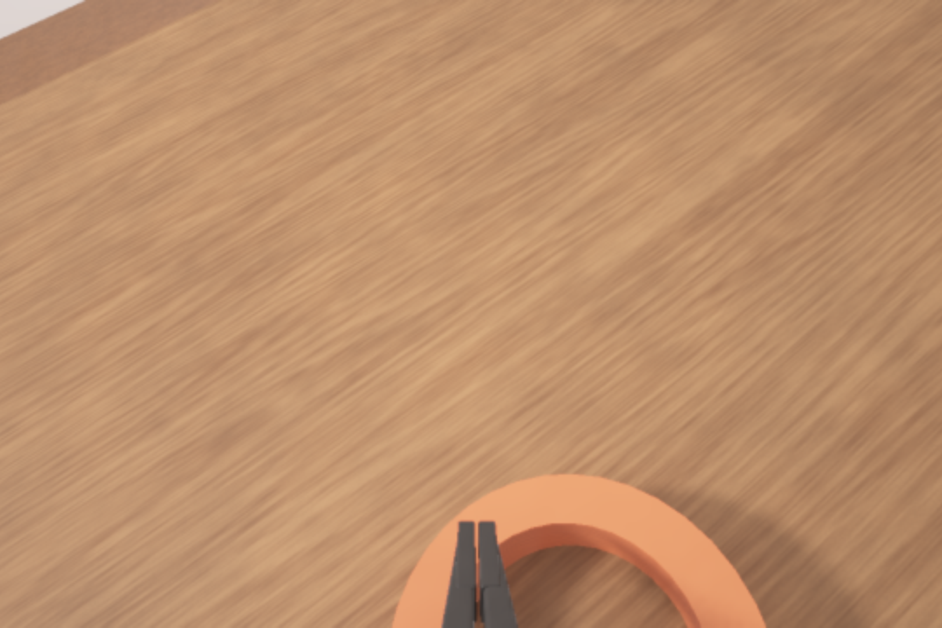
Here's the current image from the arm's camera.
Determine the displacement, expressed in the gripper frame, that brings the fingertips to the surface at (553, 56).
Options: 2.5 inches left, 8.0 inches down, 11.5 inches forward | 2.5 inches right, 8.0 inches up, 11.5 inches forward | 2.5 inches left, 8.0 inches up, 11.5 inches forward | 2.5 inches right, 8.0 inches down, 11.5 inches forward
2.5 inches right, 8.0 inches up, 11.5 inches forward
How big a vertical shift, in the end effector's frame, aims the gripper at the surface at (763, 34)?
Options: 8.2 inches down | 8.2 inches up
8.2 inches up
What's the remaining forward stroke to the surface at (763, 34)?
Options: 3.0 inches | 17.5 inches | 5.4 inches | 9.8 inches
9.8 inches
